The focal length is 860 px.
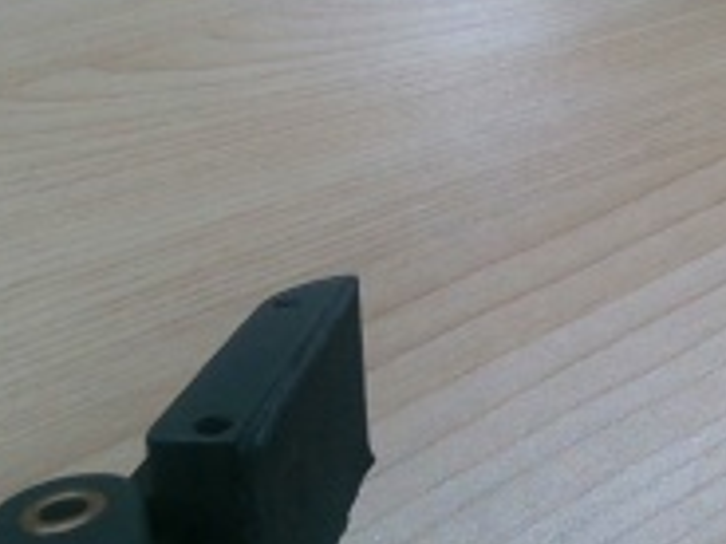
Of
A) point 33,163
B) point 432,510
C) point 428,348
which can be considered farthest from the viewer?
point 33,163

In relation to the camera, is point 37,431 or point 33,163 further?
point 33,163

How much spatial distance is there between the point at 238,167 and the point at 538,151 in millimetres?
72

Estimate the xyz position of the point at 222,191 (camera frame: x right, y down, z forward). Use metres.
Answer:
(-0.031, -0.018, 0.207)

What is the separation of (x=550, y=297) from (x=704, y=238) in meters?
0.042

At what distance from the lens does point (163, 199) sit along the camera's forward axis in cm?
20.5

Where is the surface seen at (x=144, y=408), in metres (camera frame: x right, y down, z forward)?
(-0.040, 0.026, 0.173)

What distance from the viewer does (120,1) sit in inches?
9.87

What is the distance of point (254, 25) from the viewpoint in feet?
0.799

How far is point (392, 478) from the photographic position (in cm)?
16.1

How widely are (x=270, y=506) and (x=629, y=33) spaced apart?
207 mm

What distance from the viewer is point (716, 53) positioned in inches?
9.25

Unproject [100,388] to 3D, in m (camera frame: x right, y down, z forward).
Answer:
(-0.049, 0.022, 0.176)

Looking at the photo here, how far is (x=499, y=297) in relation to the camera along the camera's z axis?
185 millimetres

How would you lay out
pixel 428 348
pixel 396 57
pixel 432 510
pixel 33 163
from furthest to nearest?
pixel 396 57 → pixel 33 163 → pixel 428 348 → pixel 432 510

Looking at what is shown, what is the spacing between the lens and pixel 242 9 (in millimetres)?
248

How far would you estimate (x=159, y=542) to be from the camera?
0.074 m

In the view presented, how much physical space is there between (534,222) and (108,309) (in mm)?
93

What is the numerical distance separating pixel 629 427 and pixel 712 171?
8.0 centimetres

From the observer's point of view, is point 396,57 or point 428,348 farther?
point 396,57

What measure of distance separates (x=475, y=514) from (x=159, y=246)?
0.091 metres

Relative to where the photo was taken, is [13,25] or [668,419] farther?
[13,25]

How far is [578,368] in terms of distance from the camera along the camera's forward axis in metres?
0.173
